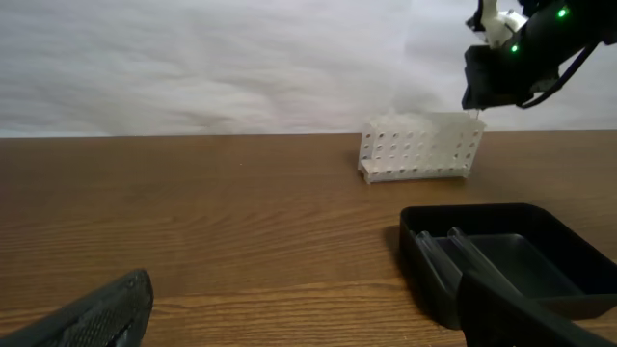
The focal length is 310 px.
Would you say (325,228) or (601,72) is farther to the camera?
(601,72)

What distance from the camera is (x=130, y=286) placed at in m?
0.087

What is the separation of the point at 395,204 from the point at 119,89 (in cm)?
51.3

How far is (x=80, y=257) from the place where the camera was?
329 mm

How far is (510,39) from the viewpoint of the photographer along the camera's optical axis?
357 millimetres

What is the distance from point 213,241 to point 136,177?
0.200m

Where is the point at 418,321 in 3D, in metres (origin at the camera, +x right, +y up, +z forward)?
(0.105, -0.133, 0.282)

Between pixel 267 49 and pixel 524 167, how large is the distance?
1.667ft

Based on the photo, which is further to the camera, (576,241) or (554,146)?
(554,146)

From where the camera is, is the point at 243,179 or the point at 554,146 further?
the point at 554,146

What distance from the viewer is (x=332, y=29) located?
0.548m

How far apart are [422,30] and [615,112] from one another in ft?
1.788

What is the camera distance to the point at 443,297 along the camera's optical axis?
267 mm

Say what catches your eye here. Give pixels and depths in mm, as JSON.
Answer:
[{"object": "tray", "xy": [528, 266], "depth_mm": 345}, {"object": "rack", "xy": [421, 147], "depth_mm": 478}]

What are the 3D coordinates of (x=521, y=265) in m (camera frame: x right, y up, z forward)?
(0.244, -0.102, 0.346)

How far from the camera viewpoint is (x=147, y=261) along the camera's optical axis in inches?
12.96

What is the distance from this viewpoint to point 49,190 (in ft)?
1.414

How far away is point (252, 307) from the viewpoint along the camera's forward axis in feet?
0.941
